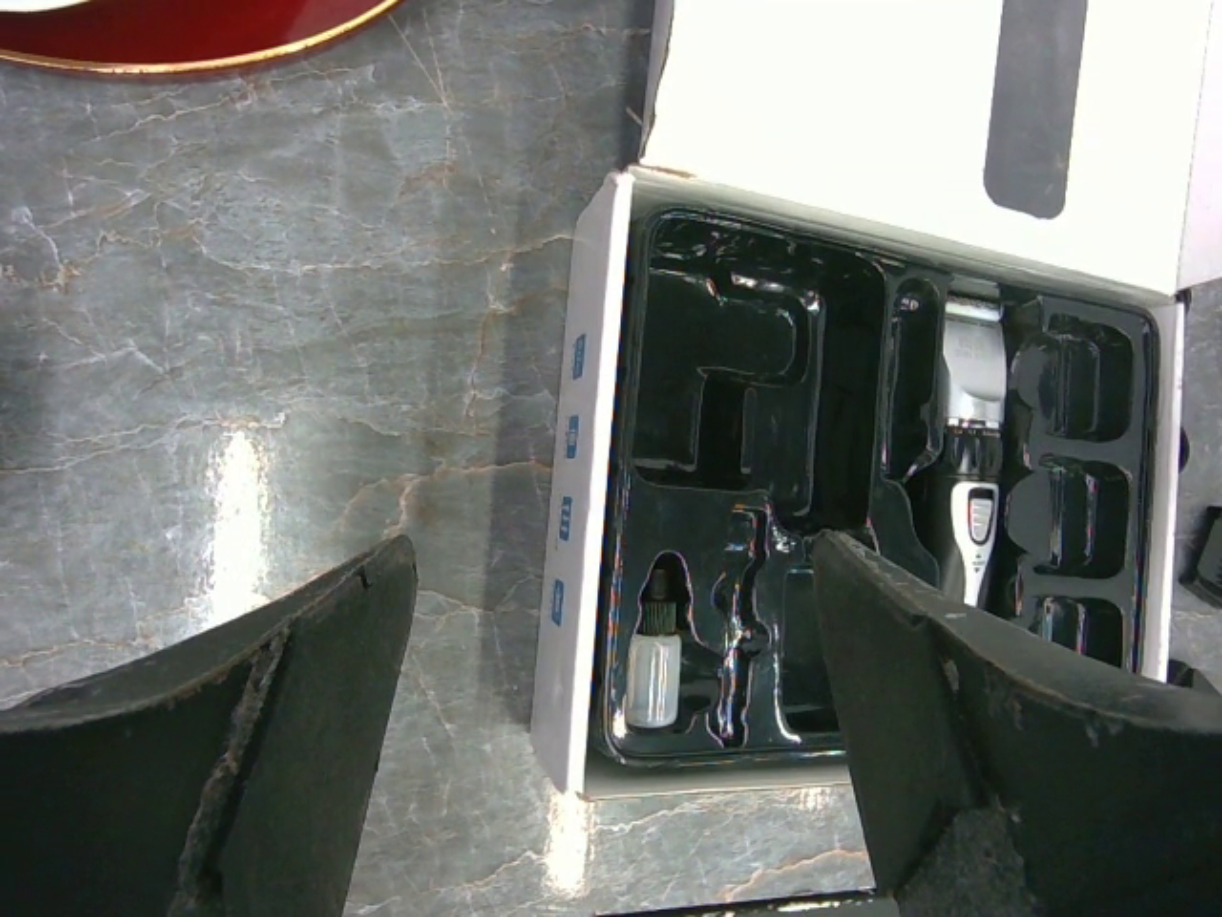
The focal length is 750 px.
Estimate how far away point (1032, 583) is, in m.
0.317
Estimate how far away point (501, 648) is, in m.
0.293
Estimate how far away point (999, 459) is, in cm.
31.2
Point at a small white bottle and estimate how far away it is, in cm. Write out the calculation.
Position in the image: (655, 648)
Endpoints: (650, 729), (659, 569)
Span in the image = √((659 − 650)² + (729 − 569)²) = 160 px
Physical span ≈ 5.5 cm
Distance = focal length × physical span / span in the image = 750 × 5.5 / 160 = 25.8 cm
